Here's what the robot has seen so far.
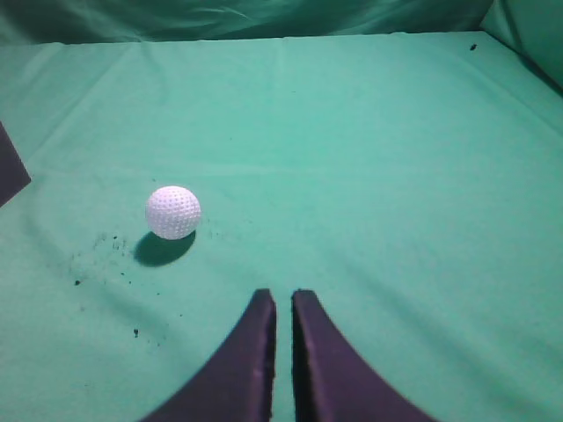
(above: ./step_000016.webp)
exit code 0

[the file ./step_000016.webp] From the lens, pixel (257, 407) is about 2.6 inches away.
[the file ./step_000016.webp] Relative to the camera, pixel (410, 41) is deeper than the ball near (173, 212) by 11.8 inches.
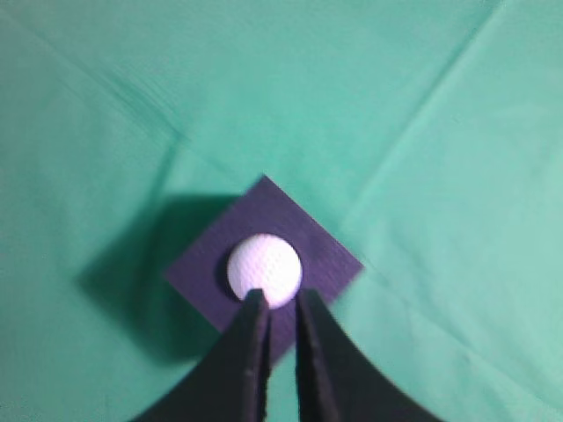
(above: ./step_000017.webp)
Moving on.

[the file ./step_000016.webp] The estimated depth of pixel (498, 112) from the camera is 17.5 inches.
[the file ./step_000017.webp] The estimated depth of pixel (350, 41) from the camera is 14.0 inches.
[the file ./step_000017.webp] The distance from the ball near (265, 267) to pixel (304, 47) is 8.1 inches.
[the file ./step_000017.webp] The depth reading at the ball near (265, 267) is 8.9 inches.
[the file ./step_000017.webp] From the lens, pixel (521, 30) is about 14.2 inches away.
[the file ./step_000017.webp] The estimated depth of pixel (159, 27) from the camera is 14.0 inches.
